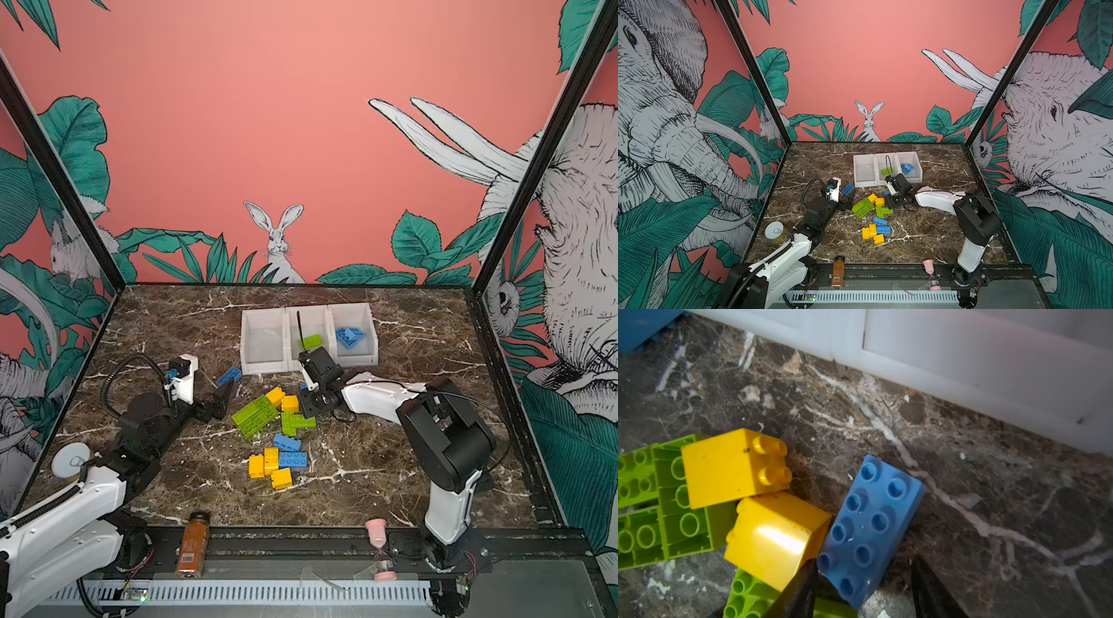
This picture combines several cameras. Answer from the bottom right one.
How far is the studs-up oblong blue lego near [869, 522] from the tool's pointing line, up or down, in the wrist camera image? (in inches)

up 1.0 inches

